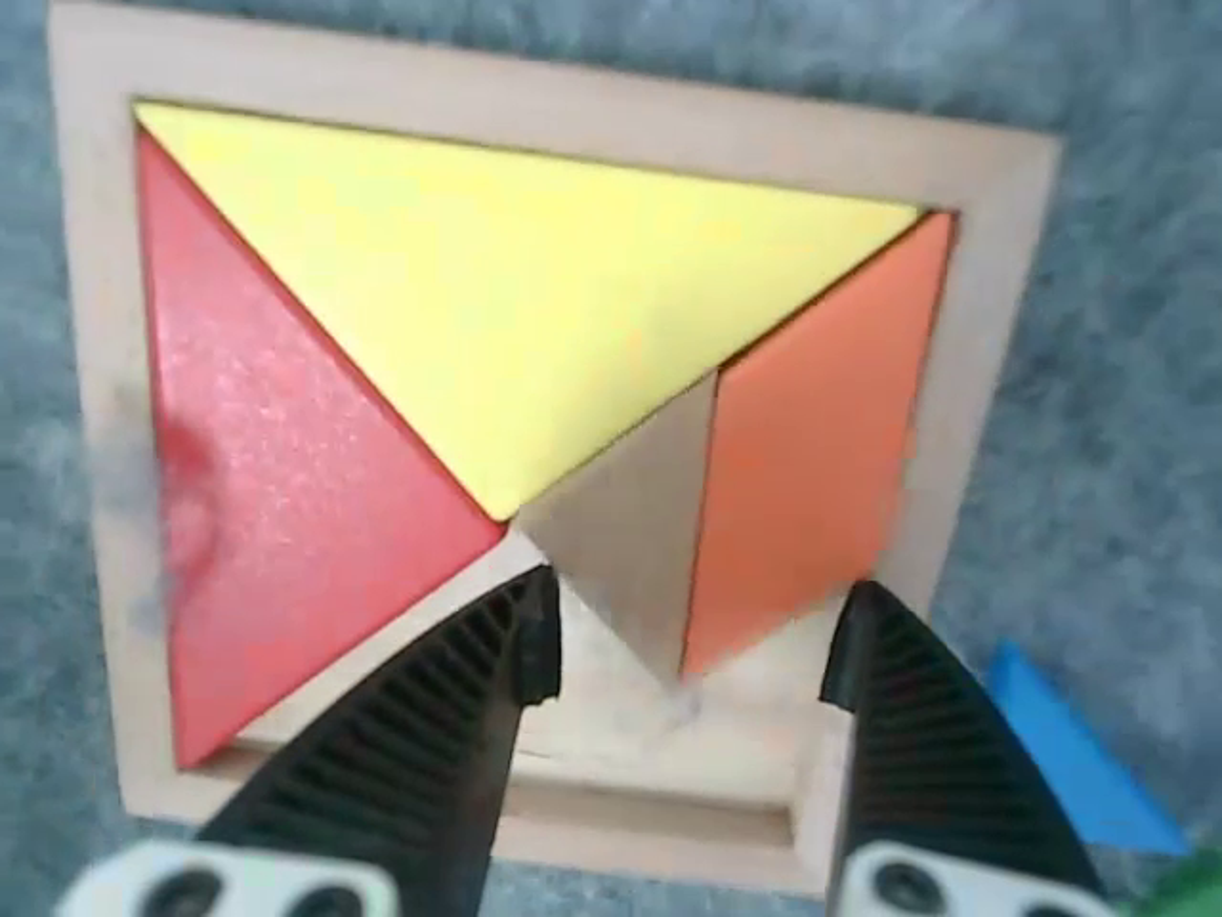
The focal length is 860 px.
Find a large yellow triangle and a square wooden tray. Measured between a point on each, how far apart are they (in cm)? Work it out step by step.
Large yellow triangle: at (535, 289), depth: about 11.0 cm
Square wooden tray: at (573, 109), depth: about 10.3 cm
Difference across the image: about 2.1 cm
Depth difference = 11.0 - 10.3 = 0.7 cm
Distance = sqrt(difference across the image^2 + depth difference^2) = sqrt(2.1^2 + 0.7^2) = 2.2 cm
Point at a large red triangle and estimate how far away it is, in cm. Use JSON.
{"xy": [289, 478], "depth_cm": 12.0}
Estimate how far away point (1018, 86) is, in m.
0.108
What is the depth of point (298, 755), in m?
0.086
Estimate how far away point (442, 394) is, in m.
0.115
